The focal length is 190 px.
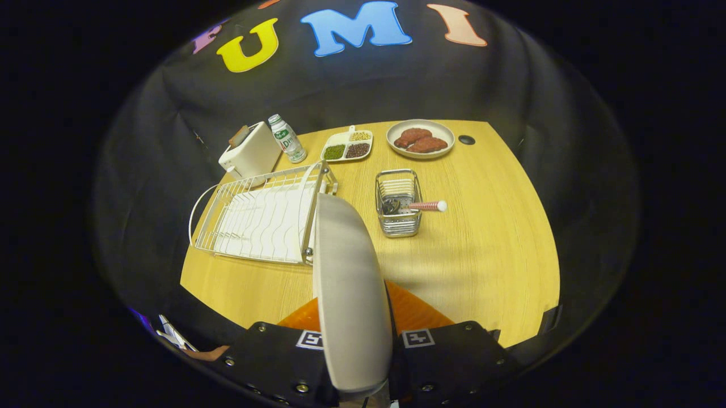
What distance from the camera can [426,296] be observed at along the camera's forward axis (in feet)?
0.91

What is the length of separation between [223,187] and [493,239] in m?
0.77

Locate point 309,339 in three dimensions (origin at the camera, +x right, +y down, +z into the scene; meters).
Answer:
(-0.026, 0.067, 0.061)

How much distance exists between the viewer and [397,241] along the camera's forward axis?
35.1cm

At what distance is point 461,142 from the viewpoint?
47.4cm

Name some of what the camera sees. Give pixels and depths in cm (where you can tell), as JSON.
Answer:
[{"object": "pale grey plate", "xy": [348, 289]}, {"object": "white toaster", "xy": [250, 151], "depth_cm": 45.4}, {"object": "small metal wire basket", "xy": [399, 202]}, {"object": "spoon", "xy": [422, 206], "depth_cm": 24.7}, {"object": "wooden table", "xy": [487, 254], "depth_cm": 29.1}, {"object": "white wire dish rack", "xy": [260, 219]}]

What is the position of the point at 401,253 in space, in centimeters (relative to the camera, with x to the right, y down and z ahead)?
(6.1, 8.9, 33.6)

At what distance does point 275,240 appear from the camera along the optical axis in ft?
1.29

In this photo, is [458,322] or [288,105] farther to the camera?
[288,105]

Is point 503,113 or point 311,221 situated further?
point 503,113

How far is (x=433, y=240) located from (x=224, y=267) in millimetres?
555

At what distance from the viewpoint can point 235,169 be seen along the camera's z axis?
17.50 inches

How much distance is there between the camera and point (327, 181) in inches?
18.34

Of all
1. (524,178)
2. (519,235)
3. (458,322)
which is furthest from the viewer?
(524,178)

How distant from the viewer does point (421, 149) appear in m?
0.46

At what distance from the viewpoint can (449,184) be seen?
15.76 inches

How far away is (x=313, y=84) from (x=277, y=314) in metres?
0.83

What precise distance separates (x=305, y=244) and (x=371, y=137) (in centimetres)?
41.9
